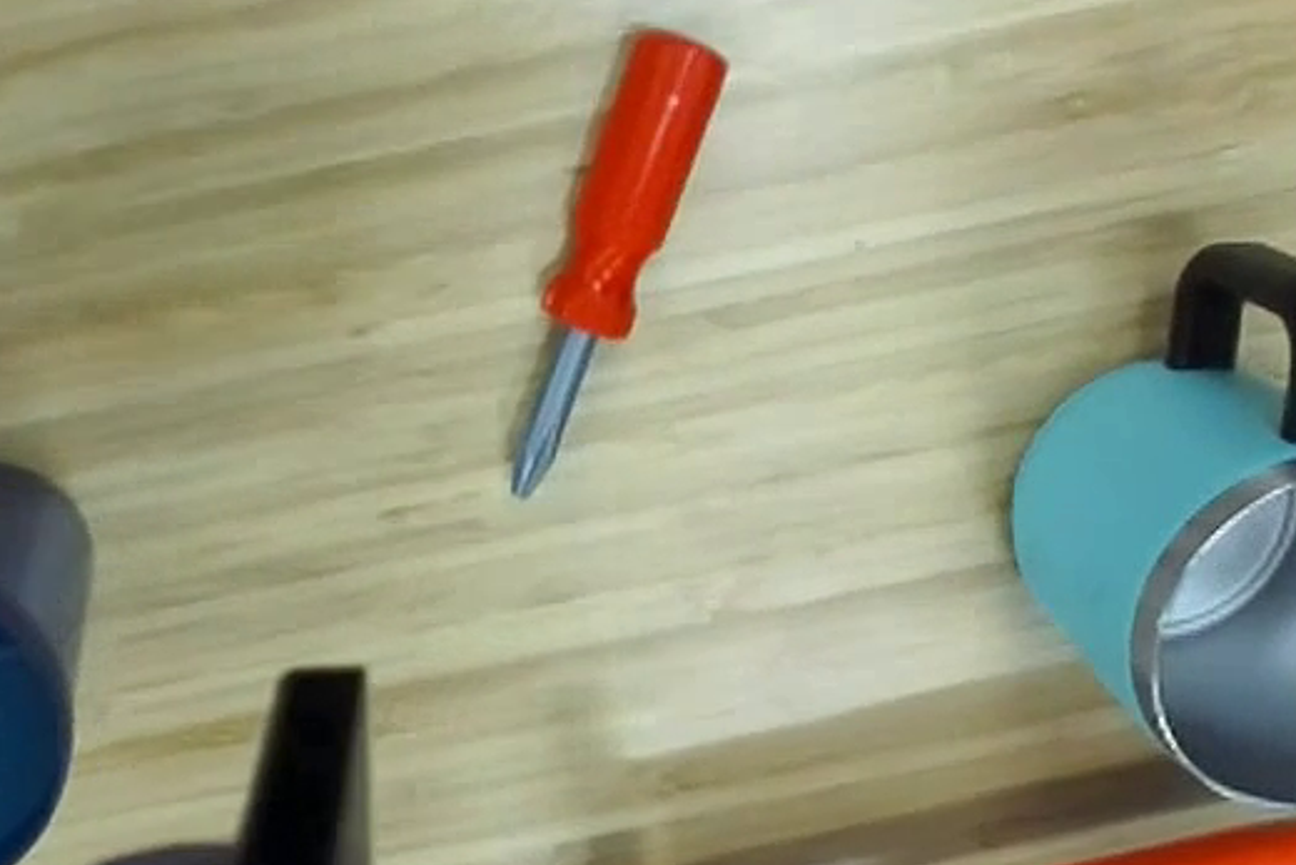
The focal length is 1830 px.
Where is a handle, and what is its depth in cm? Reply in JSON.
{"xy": [674, 71], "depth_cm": 48.0}
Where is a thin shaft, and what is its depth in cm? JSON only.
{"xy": [574, 345], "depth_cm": 51.1}
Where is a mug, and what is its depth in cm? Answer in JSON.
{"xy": [1262, 569], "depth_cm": 49.1}
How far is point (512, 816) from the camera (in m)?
0.581
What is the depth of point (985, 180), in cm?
52.0
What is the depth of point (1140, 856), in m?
0.546
